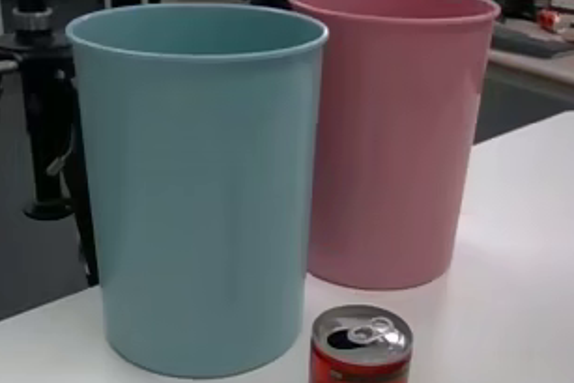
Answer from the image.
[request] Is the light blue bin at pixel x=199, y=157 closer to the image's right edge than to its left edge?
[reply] no
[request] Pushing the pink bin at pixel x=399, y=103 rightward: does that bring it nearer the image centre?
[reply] no
